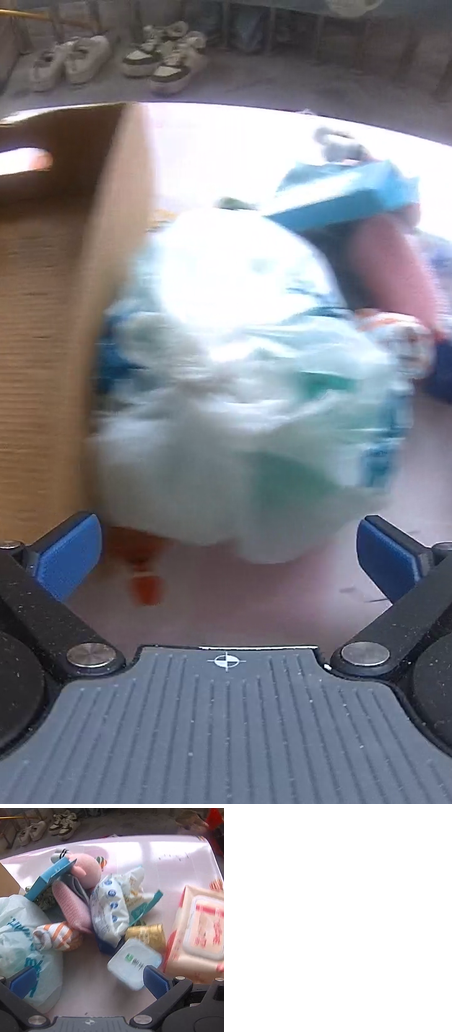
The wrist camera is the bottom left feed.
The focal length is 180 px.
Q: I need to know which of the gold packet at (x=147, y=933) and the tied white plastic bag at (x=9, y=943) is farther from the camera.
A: The gold packet.
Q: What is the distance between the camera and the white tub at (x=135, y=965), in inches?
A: 10.1 in.
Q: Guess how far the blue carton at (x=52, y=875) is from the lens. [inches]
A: 11.3 in.
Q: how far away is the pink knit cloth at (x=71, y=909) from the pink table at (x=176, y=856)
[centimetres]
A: 30.4 cm.
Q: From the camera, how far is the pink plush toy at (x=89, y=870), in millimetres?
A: 351 mm.
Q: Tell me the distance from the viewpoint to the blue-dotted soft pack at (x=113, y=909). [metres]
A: 0.283 m.
